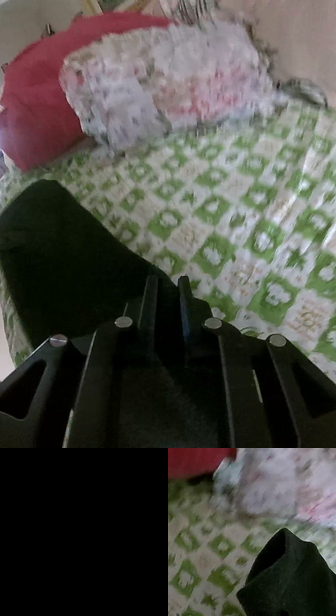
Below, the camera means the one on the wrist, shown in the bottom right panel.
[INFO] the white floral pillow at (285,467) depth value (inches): 14.8
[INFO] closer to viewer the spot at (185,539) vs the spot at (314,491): spot at (185,539)
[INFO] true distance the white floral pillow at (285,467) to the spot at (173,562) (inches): 12.1
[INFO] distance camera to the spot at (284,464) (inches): 14.7
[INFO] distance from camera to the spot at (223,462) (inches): 12.9
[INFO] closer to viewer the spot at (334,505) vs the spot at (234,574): spot at (234,574)
